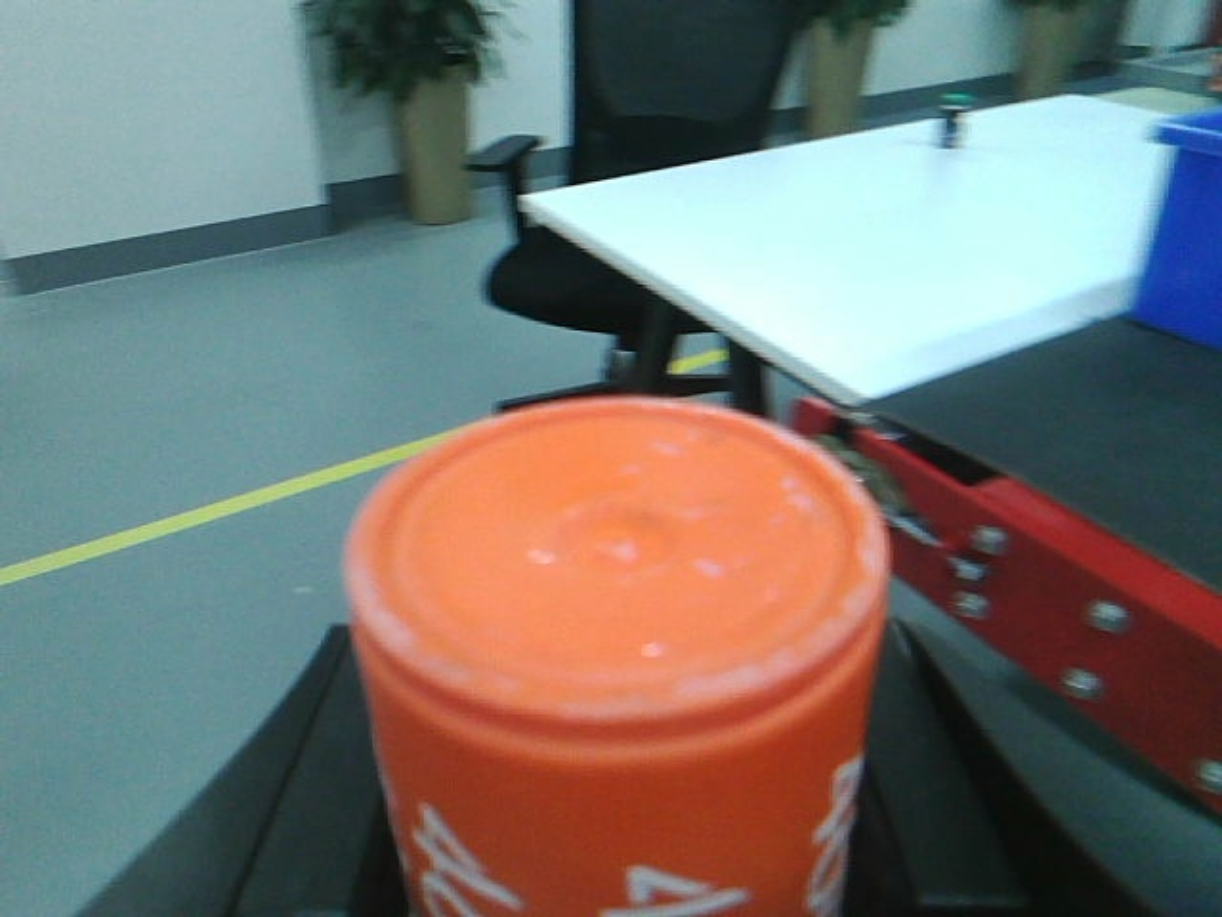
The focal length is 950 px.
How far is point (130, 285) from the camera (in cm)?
344.5
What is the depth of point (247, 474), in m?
2.39
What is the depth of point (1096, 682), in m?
0.59
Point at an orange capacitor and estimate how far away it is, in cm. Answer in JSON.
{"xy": [621, 614], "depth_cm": 7.7}
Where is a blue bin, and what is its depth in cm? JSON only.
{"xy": [1188, 218], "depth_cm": 79.4}
